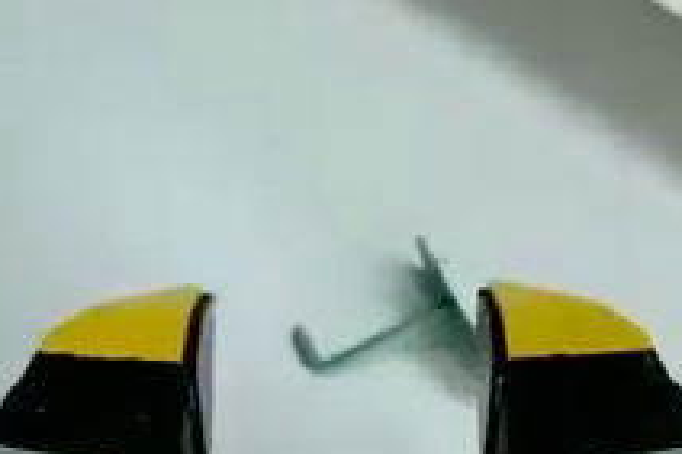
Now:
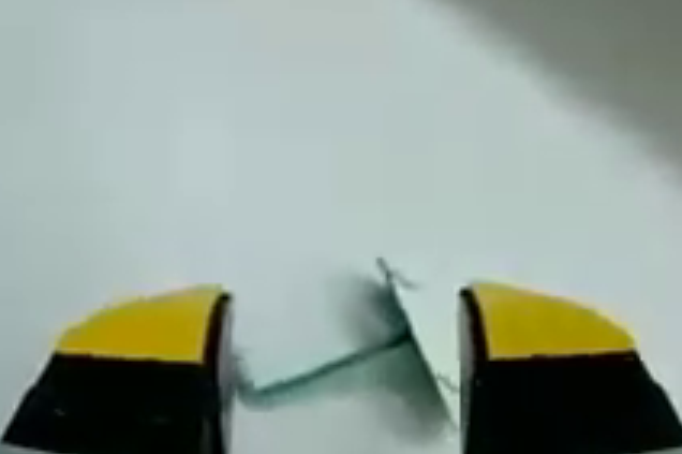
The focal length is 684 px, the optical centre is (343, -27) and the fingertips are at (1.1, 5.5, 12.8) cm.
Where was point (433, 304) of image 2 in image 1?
[463, 278]
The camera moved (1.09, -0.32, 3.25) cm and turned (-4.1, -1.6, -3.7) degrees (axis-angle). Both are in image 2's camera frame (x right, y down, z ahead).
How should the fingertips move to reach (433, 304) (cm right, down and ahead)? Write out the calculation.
Match in image 1: (463, 278)
Lens distortion: significant, but it mostly cancels in the depth
With the camera's turn undone = (463, 278) rotated by (4.1, 1.6, 3.7) degrees = (461, 230)
Shift in y = 230 - 304 = -74 px
Pixels from centre = 230 - (-27) = 257 px
Depth = (focal length * move down - pixels from centre * move ahead) / shift = (684 * (-0.32) - 257 * 3.25) / (-74) = (-218.88 - 835.25) / (-74) = -1054.13 / (-74) = 14.2 cm
Right of the camera: about 2.1 cm
Down from the camera: about 7.5 cm
Offset = (right, down, depth) - fingertips = (2.1, 7.5, 14.2) - (1.1, 5.5, 12.8) = (1.0, 2.0, 1.4) cm
If I closed now, would that point be between the fingertips? no
